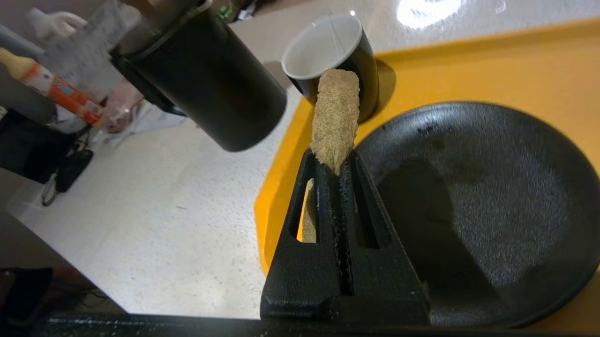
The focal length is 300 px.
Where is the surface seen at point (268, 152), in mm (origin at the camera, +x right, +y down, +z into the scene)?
(-44, -24, 410)

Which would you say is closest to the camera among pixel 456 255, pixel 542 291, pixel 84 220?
pixel 542 291

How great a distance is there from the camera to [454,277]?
213 millimetres

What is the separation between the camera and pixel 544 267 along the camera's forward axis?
188 mm

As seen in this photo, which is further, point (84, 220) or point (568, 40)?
point (84, 220)

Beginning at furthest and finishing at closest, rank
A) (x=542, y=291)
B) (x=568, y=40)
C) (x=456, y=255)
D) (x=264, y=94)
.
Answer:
(x=264, y=94), (x=568, y=40), (x=456, y=255), (x=542, y=291)

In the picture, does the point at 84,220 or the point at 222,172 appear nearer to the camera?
the point at 222,172

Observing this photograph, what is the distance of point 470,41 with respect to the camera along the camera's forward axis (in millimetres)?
305

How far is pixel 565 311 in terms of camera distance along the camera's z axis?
0.610 feet

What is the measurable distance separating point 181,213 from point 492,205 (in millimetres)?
384

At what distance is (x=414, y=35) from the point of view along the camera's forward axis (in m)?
0.368

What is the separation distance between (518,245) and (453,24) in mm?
263

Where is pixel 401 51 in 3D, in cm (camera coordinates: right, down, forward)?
(11.7, -13.8, 35.1)

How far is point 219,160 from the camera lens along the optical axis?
457 mm

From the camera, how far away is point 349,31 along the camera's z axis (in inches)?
11.91

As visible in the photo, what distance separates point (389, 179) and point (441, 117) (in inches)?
2.75

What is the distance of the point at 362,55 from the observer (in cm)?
28.3

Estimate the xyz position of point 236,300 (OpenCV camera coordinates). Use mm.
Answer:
(-67, 136, 317)

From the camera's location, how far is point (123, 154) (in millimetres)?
646

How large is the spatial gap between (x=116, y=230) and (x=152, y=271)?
0.483ft

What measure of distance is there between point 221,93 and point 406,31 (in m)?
0.243

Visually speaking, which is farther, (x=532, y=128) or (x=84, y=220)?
(x=84, y=220)

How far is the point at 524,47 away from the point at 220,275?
390 millimetres
